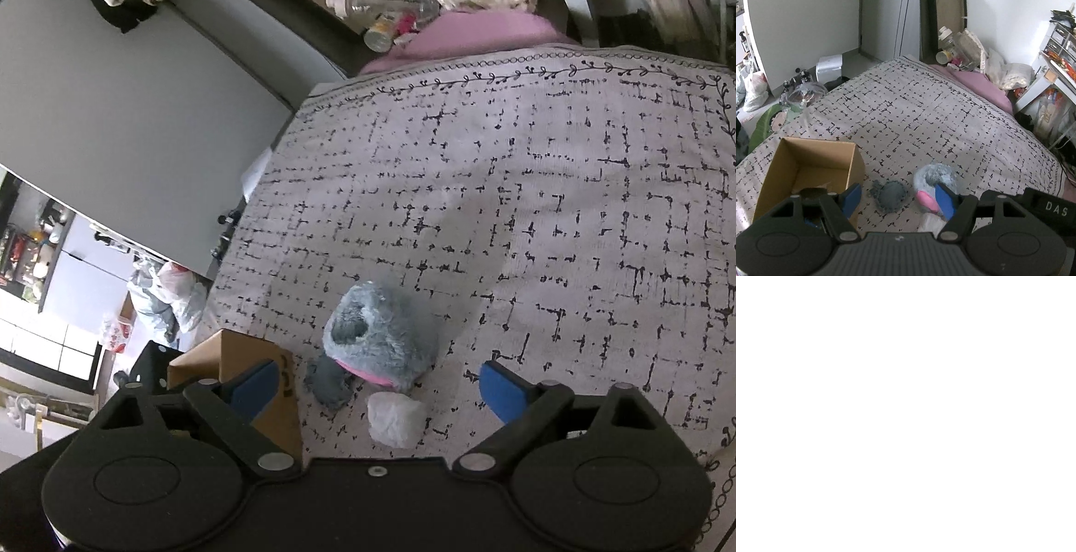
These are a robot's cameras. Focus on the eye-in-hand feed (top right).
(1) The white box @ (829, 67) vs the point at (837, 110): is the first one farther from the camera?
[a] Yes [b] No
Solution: a
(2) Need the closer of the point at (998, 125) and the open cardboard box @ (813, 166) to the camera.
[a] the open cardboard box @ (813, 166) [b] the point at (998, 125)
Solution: a
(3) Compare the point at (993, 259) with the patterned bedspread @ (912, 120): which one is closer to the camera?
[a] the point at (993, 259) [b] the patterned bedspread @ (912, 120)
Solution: a
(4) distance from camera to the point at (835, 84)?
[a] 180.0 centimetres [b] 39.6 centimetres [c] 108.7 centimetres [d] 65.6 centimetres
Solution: c
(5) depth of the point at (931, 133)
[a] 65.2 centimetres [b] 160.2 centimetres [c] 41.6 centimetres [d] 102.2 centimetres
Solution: c
